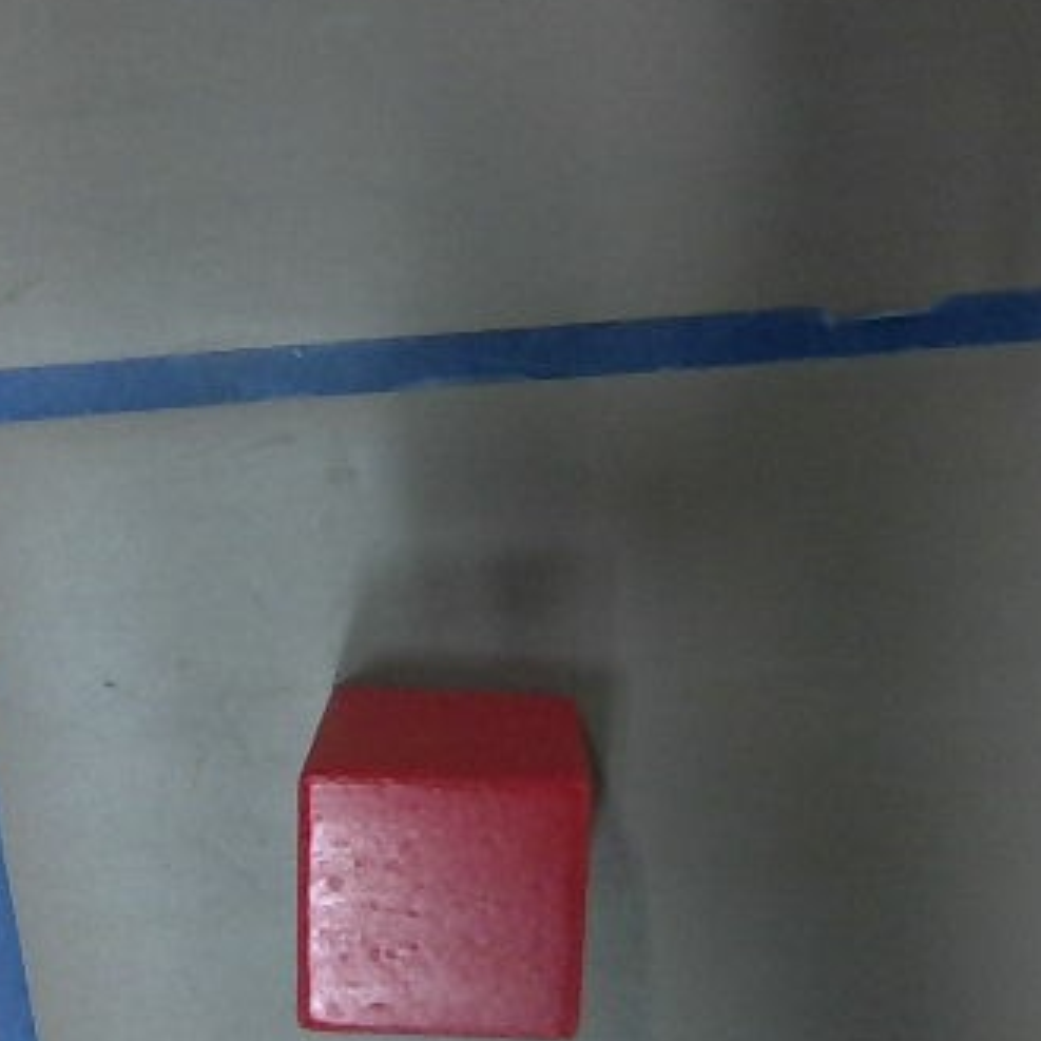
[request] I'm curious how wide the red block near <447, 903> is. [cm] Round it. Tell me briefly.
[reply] The span of the red block near <447, 903> from edge to edge is 5 cm.
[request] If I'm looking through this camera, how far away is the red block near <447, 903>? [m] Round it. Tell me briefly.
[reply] Measured from the camera, the red block near <447, 903> is 0.24 m away.
